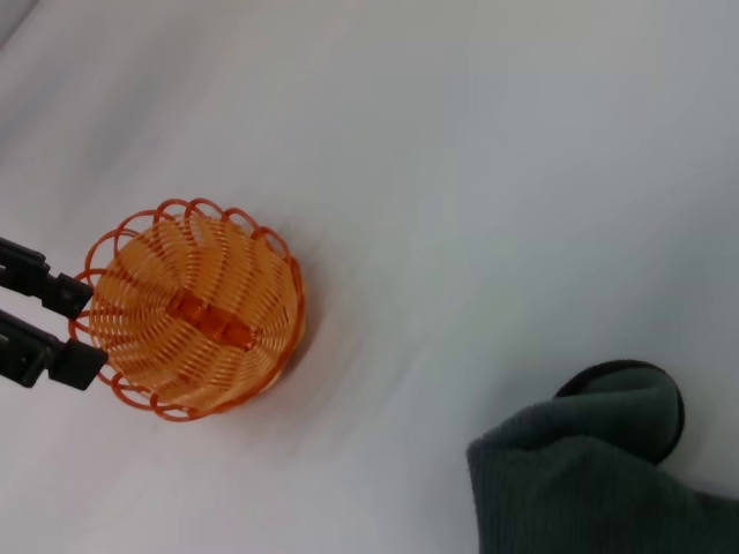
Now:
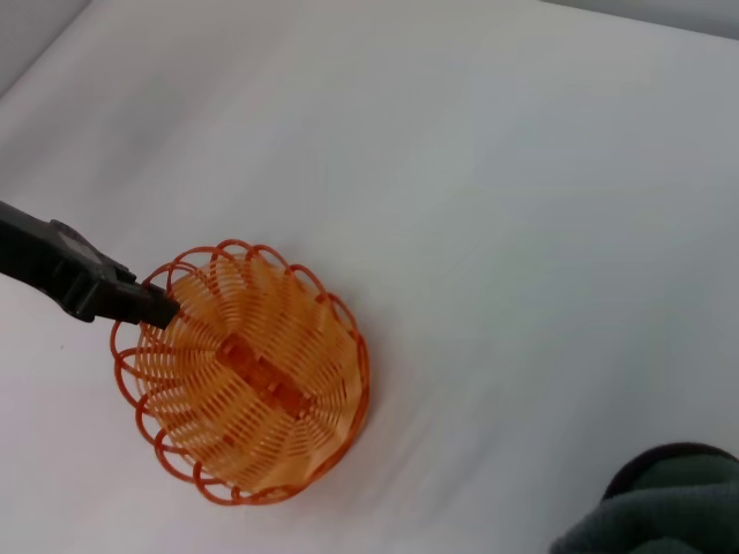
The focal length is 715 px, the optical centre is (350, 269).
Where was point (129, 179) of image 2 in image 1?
[83, 163]
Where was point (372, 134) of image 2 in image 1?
[313, 96]
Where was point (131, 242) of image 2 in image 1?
[88, 224]
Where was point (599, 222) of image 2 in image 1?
[530, 156]
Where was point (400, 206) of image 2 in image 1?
[343, 161]
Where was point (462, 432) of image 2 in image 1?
[413, 367]
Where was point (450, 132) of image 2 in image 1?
[387, 86]
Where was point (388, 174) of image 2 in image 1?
[331, 133]
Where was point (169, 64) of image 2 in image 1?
[113, 47]
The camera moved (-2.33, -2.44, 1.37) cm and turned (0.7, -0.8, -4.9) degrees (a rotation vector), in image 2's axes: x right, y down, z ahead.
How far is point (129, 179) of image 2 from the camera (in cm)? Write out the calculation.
In image 1: (83, 163)
Lens distortion: small
Without the rotation = (83, 163) rotated by (-0.7, 0.8, 4.9) degrees = (104, 151)
Disparity in y = 151 - 179 = -28 px
Pixels from centre = 151 - 269 = -118 px
Depth = (focal length × move down - pixels from centre × move ahead) / disparity = (715 × (-2.44) - (-118) × 1.37) / (-28) = (-1744.6 - (-161.66)) / (-28) = -1582.94 / (-28) = 56.5 cm
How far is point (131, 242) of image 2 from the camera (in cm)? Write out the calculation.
In image 1: (88, 224)
Lens distortion: small
Without the rotation = (88, 224) rotated by (-0.7, 0.8, 4.9) degrees = (104, 211)
Disparity in y = 211 - 242 = -31 px
Pixels from centre = 211 - 269 = -58 px
Depth = (focal length × move down - pixels from centre × move ahead) / disparity = (715 × (-2.44) - (-58) × 1.37) / (-31) = (-1744.6 - (-79.46)) / (-31) = -1665.14 / (-31) = 53.7 cm
